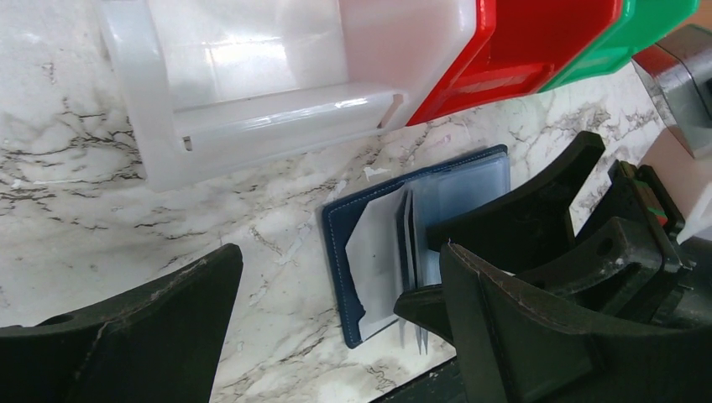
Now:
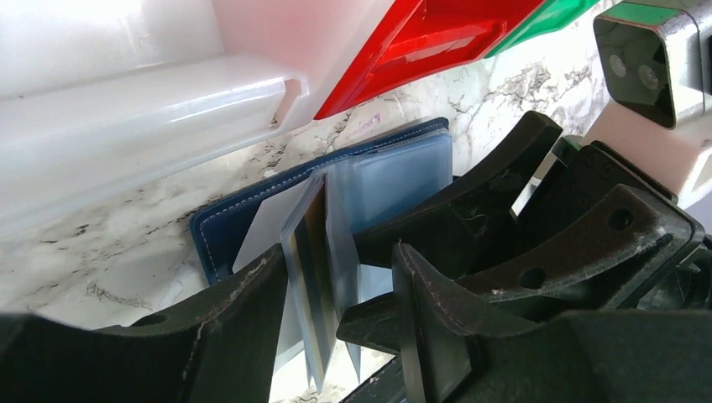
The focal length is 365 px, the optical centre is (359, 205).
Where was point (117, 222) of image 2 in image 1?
[272, 186]
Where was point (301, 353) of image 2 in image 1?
[375, 324]
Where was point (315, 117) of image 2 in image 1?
[407, 123]
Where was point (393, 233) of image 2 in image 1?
[455, 228]
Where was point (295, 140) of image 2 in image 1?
[387, 147]
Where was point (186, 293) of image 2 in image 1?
[304, 248]
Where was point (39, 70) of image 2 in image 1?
[252, 87]
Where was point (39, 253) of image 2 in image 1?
[231, 198]
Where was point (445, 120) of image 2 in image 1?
[504, 146]
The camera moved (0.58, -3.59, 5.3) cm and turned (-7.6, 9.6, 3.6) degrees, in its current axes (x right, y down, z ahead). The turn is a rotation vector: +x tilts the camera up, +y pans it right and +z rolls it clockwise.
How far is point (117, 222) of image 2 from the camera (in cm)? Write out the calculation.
Match in image 1: (272, 186)
Lens distortion: small
Corrected for the turn = (272, 186) rotated by (7.6, -9.6, -3.6) degrees = (199, 142)
Parallax in x = 199 - 117 = 82 px
Pixels from centre = 199 - 359 = -160 px
Depth = (focal length * move right - pixels from centre * move ahead) / parallax = (365 * 0.58 - (-160) * 5.3) / 82 = (211.7 - (-848)) / 82 = 1059.7 / 82 = 12.9 cm
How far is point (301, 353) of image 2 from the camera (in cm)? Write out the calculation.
Match in image 1: (375, 324)
Lens distortion: small
Corrected for the turn = (375, 324) rotated by (7.6, -9.6, -3.6) degrees = (320, 273)
Parallax in y = 273 - 353 = -80 px
Pixels from centre = 273 - 205 = 68 px
Depth = (focal length * move down - pixels from centre * move ahead) / parallax = (365 * (-3.59) - 68 * 5.3) / (-80) = (-1310.35 - 360.4) / (-80) = -1670.75 / (-80) = 20.9 cm
